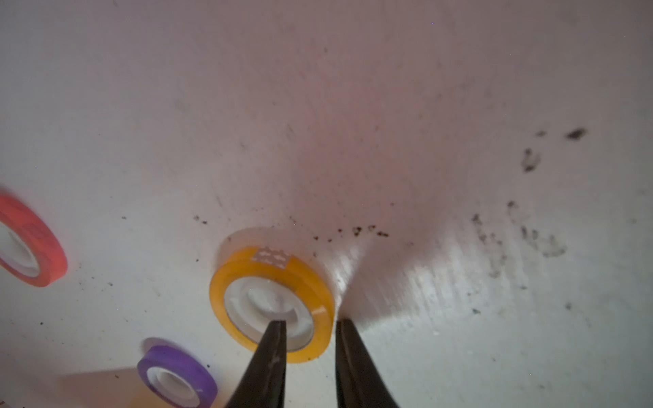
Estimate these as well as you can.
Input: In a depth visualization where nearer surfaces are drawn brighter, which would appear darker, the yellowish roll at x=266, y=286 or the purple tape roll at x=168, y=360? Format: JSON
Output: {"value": "the purple tape roll"}
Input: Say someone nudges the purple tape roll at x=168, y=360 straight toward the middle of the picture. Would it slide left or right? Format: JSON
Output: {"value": "right"}
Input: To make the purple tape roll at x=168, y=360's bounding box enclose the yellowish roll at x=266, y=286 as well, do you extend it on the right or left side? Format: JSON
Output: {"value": "right"}
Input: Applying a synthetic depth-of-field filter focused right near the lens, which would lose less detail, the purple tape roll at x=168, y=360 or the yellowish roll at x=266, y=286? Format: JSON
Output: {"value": "the yellowish roll"}
